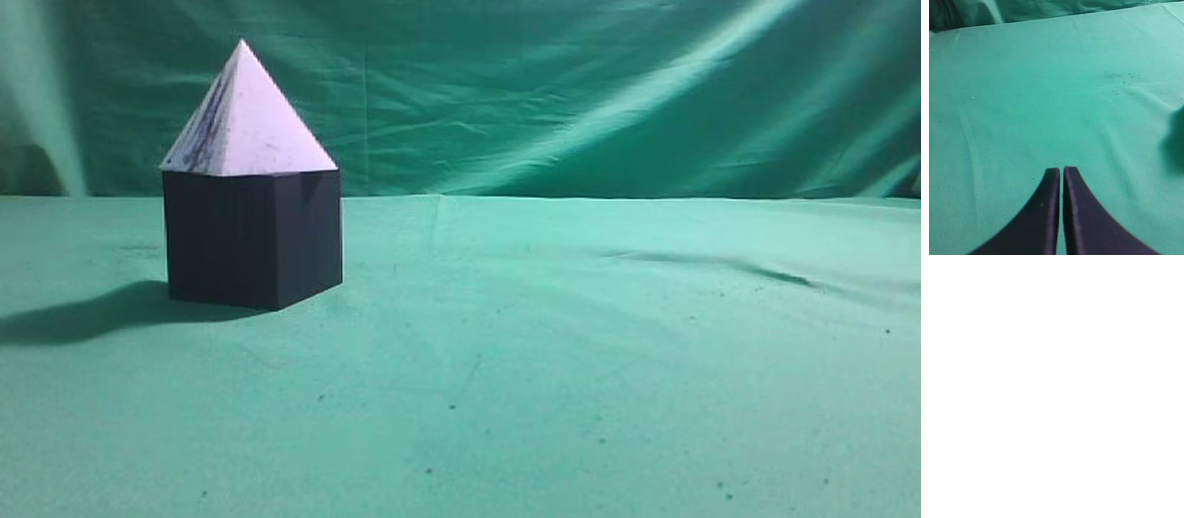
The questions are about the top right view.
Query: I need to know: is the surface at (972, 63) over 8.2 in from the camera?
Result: yes
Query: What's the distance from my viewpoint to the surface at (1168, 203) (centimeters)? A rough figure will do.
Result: approx. 25 cm
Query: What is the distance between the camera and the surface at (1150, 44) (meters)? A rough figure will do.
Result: approx. 0.49 m
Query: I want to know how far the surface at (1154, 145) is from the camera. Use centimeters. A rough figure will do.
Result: approx. 30 cm
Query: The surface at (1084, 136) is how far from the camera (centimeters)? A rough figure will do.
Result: approx. 33 cm
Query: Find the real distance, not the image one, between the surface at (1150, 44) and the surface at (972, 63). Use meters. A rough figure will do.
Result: approx. 0.34 m
